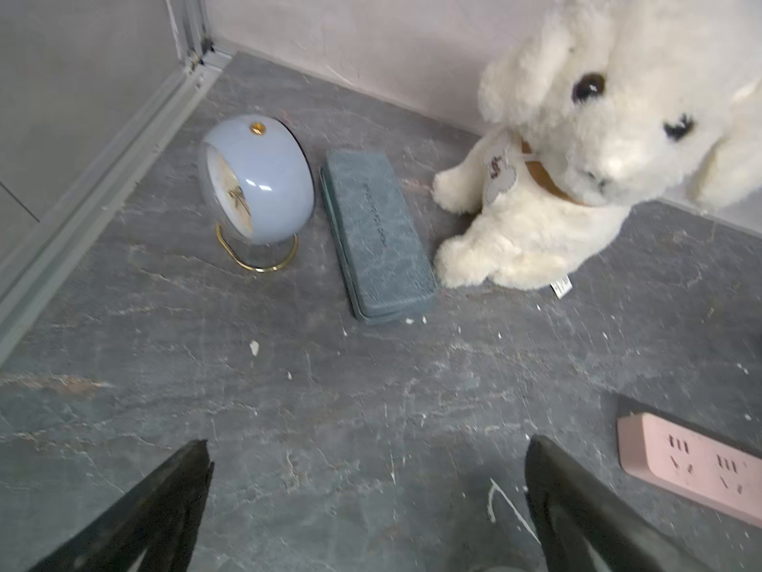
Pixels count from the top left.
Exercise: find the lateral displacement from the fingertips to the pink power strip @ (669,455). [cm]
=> Maybe 23 cm to the right.
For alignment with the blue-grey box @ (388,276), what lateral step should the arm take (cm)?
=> Just about 2 cm to the right.
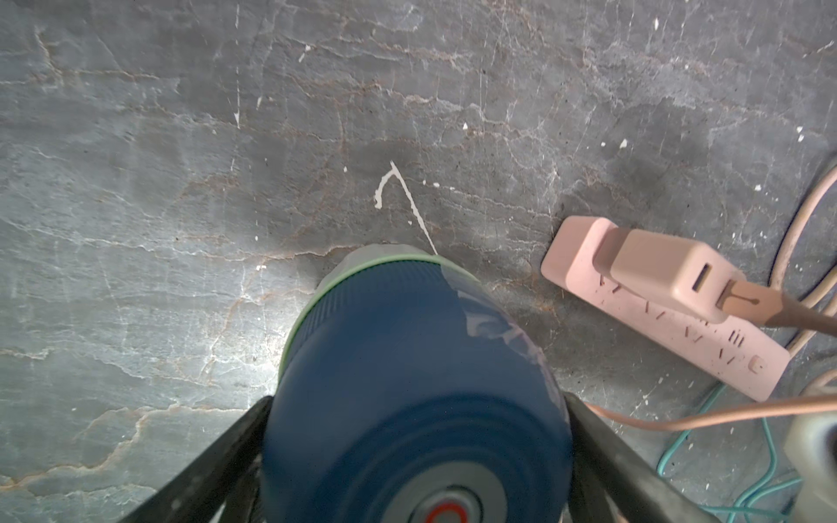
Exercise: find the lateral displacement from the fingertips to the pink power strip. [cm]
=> Maybe 23 cm to the right.
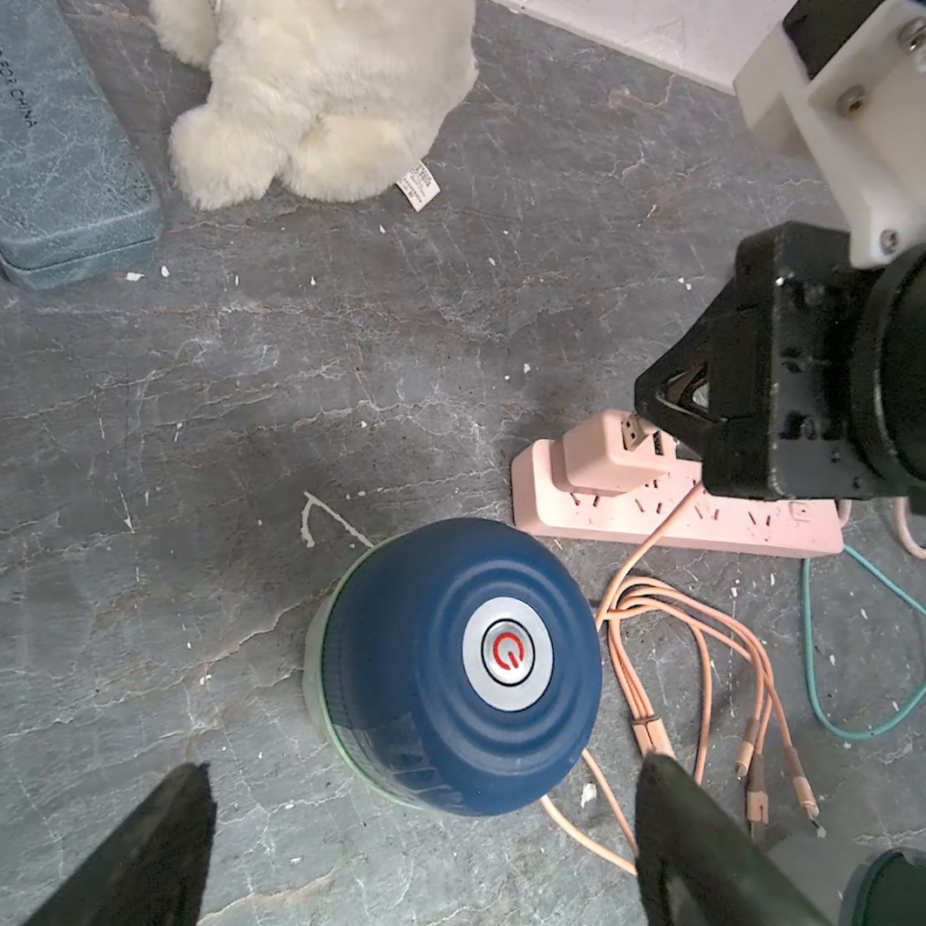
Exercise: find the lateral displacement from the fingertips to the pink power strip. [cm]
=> Maybe 18 cm to the right.
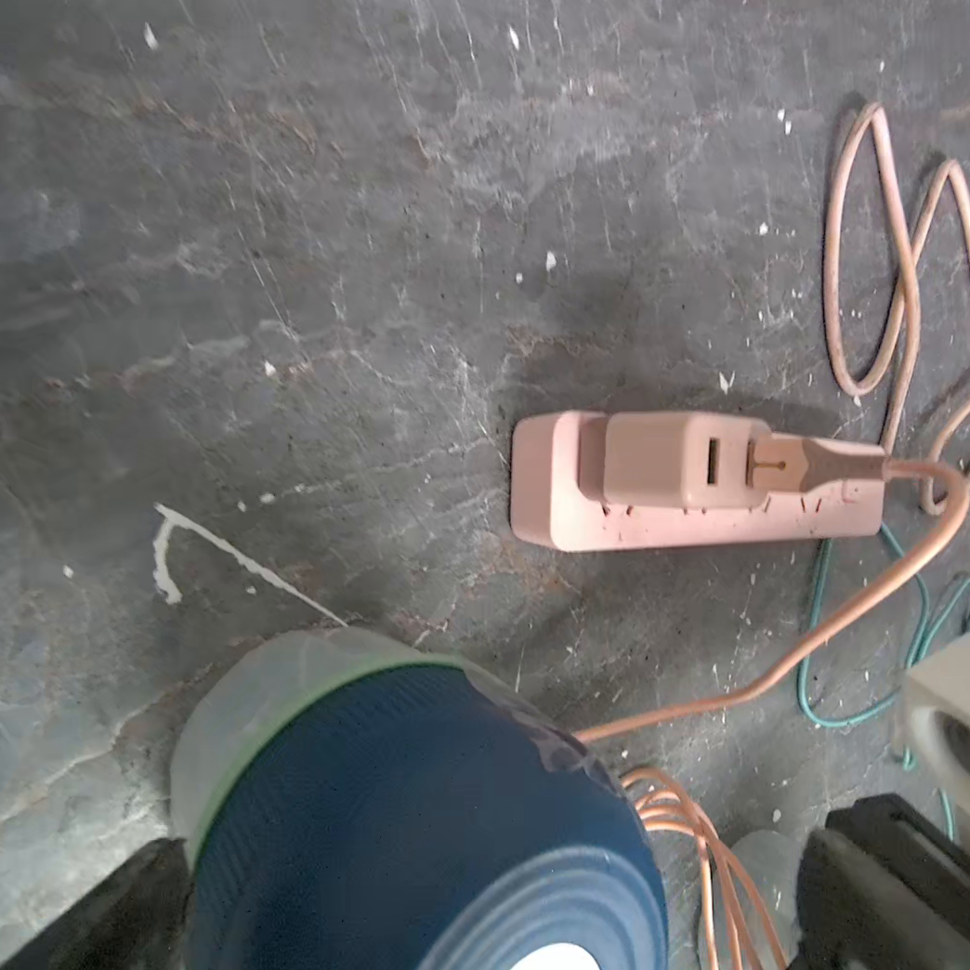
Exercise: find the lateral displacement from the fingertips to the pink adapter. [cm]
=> Maybe 4 cm to the right.
